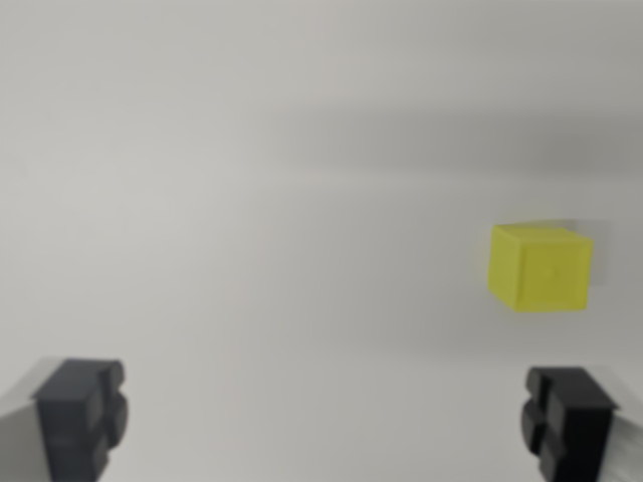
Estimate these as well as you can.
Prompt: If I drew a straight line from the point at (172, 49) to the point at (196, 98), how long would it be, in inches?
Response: 1.5in.

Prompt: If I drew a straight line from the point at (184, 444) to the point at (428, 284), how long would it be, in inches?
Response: 10.1in.

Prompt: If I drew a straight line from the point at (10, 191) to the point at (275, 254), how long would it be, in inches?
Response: 8.5in.

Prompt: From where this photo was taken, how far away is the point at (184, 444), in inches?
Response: 17.7in.

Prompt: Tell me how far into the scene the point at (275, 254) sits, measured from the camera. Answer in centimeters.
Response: 41.8cm.

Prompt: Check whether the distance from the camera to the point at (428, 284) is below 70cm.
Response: Yep.

